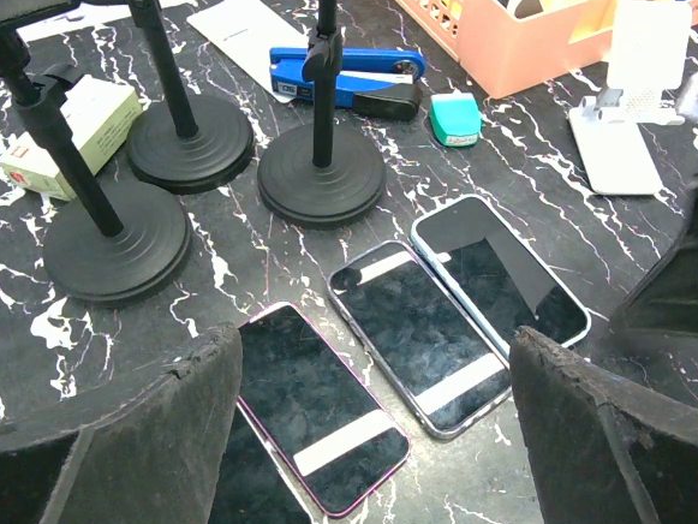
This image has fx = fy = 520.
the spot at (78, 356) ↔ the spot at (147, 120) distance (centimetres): 22.0
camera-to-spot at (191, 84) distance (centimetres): 53.2
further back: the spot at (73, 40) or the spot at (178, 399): spot at (73, 40)
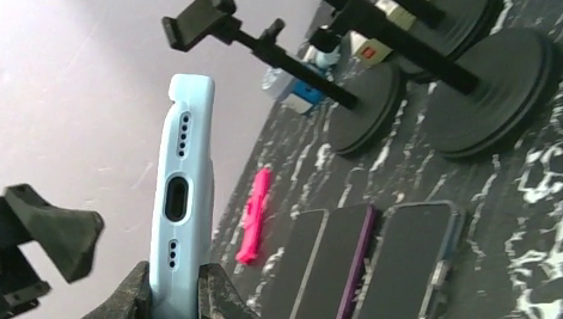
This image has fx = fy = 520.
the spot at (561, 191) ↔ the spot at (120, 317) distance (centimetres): 32.2
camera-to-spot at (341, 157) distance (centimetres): 60.8
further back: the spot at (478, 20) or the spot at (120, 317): spot at (478, 20)
